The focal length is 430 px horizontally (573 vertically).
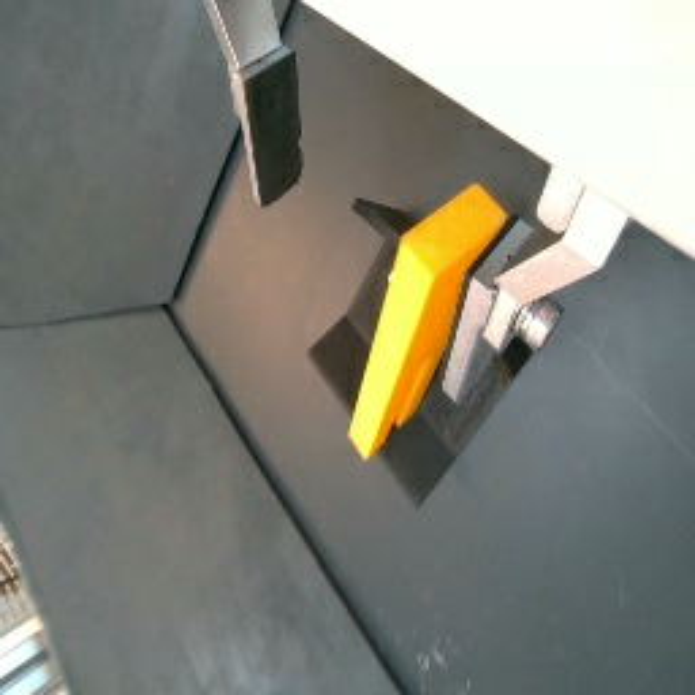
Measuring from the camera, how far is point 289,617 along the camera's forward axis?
0.364m

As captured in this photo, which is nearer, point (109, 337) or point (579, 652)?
point (579, 652)

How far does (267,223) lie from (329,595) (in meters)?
0.255

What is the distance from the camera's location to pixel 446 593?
0.329 metres

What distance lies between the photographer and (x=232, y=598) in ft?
1.210

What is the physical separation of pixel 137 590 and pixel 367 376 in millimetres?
275

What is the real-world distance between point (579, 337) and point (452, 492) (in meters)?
0.122

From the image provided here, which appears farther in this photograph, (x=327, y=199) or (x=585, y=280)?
(x=327, y=199)

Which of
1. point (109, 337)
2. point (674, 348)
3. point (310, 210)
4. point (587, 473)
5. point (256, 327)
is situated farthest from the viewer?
point (109, 337)

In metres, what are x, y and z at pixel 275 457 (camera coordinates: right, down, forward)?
(-0.062, 0.080, 0.409)

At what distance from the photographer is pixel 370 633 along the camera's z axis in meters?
0.370

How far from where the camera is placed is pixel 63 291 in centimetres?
44.4

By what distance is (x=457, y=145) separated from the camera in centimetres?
29.5

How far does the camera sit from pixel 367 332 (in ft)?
1.103

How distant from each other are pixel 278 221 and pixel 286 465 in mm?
171

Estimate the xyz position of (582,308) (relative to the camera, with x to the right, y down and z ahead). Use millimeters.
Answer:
(153, -19, 265)

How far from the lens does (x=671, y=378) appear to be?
24.4 cm

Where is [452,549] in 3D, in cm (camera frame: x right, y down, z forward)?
(8.6, 11.7, 32.4)

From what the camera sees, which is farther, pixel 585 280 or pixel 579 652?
pixel 579 652

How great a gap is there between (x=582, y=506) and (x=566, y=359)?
0.073m

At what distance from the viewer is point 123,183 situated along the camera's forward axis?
1.307 feet

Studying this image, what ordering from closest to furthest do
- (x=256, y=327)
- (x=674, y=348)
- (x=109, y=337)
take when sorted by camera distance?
(x=674, y=348), (x=256, y=327), (x=109, y=337)

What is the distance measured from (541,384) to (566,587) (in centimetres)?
10.5
